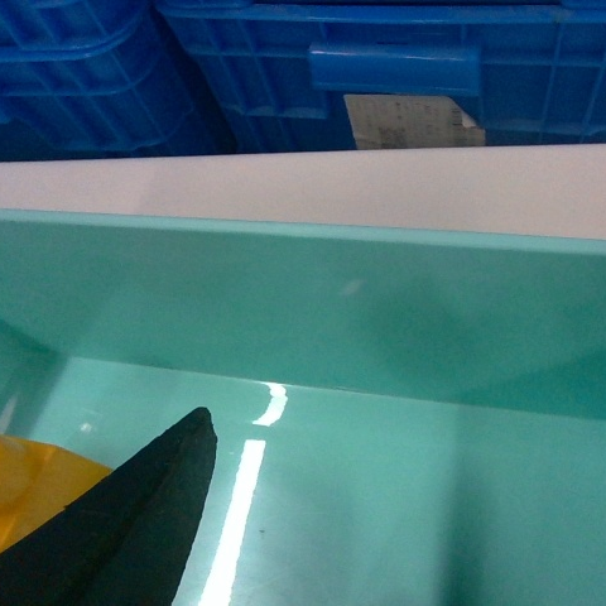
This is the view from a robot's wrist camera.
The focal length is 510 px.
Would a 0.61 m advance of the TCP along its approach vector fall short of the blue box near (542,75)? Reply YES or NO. NO.
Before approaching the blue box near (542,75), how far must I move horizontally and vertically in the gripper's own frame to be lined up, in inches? 3.3 in to the right and 1.7 in up.
